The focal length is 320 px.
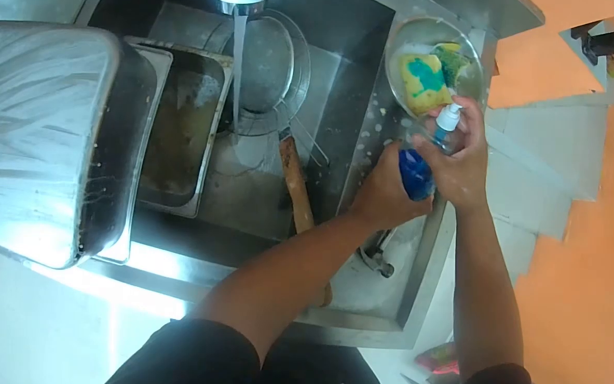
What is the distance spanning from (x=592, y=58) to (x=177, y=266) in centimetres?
92.5

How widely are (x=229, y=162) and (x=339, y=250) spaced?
1.492 ft

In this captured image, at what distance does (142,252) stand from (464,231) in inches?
18.44

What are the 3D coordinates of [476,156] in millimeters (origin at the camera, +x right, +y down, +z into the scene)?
(215, -48, 364)

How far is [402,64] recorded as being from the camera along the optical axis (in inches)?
18.96

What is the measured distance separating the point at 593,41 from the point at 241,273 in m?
0.810

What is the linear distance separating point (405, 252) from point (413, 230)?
1.72 inches

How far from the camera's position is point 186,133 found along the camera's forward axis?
69.2 centimetres

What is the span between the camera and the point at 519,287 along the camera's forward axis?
55.85 inches

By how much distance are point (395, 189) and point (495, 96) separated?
2.237ft

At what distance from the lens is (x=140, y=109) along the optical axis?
383mm

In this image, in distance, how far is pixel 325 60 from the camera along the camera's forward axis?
78.2 centimetres

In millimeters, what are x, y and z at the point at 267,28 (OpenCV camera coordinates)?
(-89, -332, 587)

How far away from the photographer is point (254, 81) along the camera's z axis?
59.8 cm

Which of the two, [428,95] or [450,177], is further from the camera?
[428,95]

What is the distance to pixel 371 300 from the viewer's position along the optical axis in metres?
0.541

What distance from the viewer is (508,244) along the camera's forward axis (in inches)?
54.02

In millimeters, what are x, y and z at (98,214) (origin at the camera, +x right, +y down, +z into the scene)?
(-254, 24, 325)

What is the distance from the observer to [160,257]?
448 millimetres
